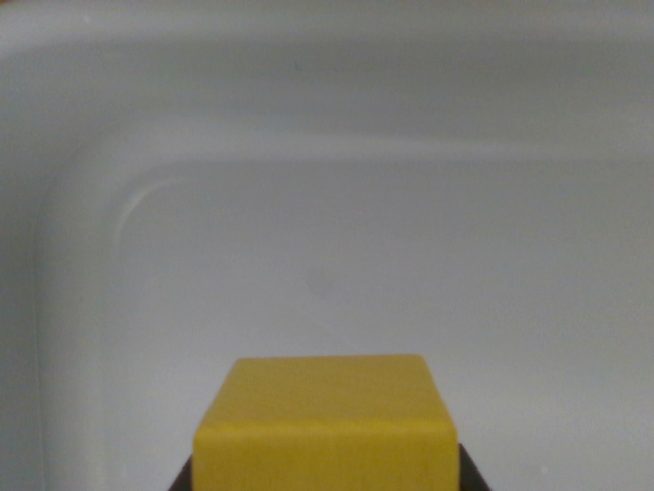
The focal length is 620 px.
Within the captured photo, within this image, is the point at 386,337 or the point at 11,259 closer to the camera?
the point at 11,259

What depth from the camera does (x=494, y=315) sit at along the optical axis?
339 millimetres

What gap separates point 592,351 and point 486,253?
3.10 inches

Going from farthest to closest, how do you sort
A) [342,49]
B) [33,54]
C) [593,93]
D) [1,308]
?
[593,93], [1,308], [342,49], [33,54]

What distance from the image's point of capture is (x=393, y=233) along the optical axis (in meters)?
0.334

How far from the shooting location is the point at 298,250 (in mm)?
335

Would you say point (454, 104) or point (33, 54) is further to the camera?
point (454, 104)

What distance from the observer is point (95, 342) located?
0.339 meters

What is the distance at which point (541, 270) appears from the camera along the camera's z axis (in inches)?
13.22

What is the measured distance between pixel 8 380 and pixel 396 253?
0.669 feet

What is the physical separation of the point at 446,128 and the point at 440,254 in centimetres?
6.6

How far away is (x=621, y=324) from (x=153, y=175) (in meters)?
0.262

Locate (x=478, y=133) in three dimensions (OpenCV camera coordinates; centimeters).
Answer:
(7.6, -6.2, 32.5)

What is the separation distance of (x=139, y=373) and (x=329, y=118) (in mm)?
172

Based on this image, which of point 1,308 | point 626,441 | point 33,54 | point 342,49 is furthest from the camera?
point 626,441

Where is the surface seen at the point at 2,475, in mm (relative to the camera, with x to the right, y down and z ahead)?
(-159, 107, 303)

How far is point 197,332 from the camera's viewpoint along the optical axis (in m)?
0.340

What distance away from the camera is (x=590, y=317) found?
33.9 centimetres

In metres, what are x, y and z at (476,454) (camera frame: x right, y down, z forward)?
(0.080, 0.112, 0.348)

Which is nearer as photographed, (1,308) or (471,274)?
(1,308)

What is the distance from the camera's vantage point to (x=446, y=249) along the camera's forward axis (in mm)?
335

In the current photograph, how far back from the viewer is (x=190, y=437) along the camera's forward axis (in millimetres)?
347

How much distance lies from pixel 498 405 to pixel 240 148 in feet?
0.646
